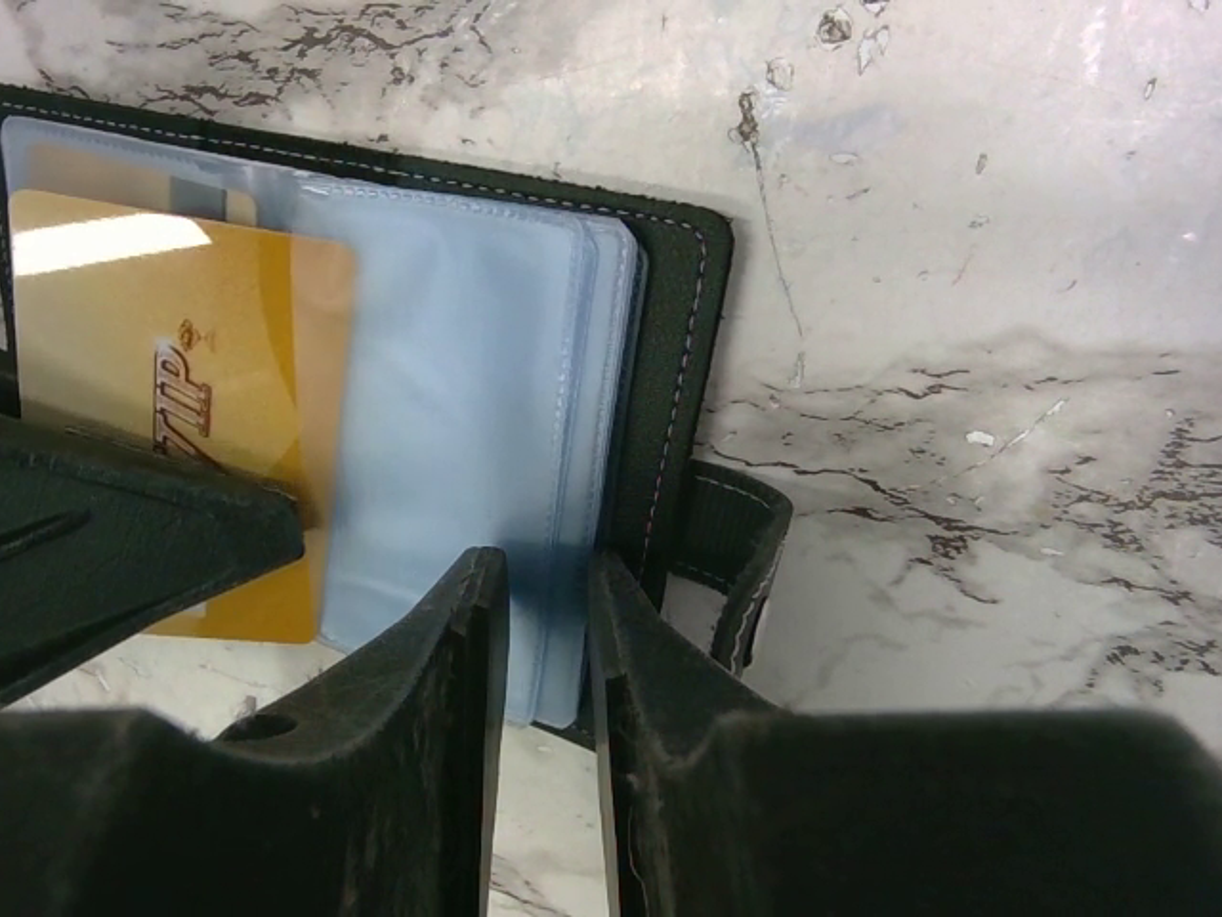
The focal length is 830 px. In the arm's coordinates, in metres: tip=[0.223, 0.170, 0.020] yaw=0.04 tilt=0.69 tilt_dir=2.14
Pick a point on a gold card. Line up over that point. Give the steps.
Gold card: at (178, 310)
Where the gripper would land: (544, 568)
Gap right in the image ≈ -0.062 m
Gap up in the image ≈ 0.046 m
Image right, in the arm's axes = (cos(yaw), sin(yaw)) = (cos(0.04), sin(0.04)) = (0.999, 0.040)
Image up, in the arm's axes = (-sin(yaw), cos(yaw)) = (-0.040, 0.999)
Move = gap right × image right + gap up × image up = -0.062 × (0.999, 0.040) + 0.046 × (-0.040, 0.999) = (-0.064, 0.043) m
Target = tip + move = (0.223, 0.170) + (-0.064, 0.043) = (0.159, 0.213) m
Distance to move = √((-0.064)² + 0.043²) = 0.077 m
Lined up already (within 0.02 m)? 0.077 ≥ 0.02, so no
